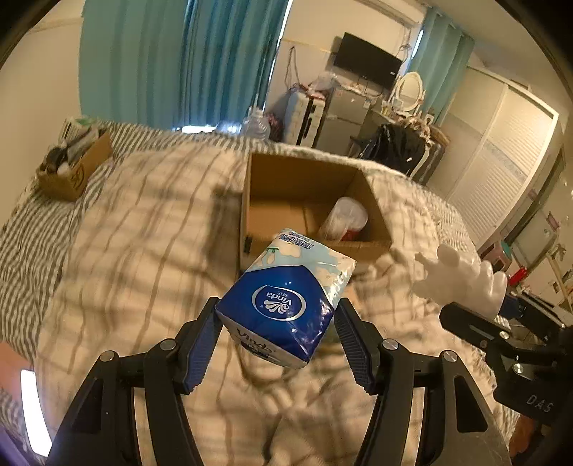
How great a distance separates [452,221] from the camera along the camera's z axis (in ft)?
2.031

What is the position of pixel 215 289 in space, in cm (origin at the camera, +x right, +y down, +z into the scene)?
(-8.7, 6.6, 27.8)

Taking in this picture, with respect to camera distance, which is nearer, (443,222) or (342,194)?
(342,194)

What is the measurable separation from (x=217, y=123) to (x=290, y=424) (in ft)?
8.513

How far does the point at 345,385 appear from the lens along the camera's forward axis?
227 millimetres

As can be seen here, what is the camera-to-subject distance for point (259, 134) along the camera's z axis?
171.6cm

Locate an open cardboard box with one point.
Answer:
(271, 172)

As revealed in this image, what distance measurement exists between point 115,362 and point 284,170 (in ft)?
1.285

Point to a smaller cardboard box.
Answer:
(74, 171)

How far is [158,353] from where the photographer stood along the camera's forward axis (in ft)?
0.210

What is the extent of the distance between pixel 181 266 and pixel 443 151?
120.20 inches

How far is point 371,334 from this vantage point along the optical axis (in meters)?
0.079

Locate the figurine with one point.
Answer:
(462, 276)

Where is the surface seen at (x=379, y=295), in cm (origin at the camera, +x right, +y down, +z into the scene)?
(16.5, 9.4, 33.6)

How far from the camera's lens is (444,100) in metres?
1.846

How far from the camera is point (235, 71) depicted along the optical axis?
5.639 ft

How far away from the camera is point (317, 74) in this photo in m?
1.837

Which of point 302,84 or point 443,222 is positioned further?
point 302,84

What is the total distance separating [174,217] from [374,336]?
32.1 cm

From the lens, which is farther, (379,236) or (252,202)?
(252,202)
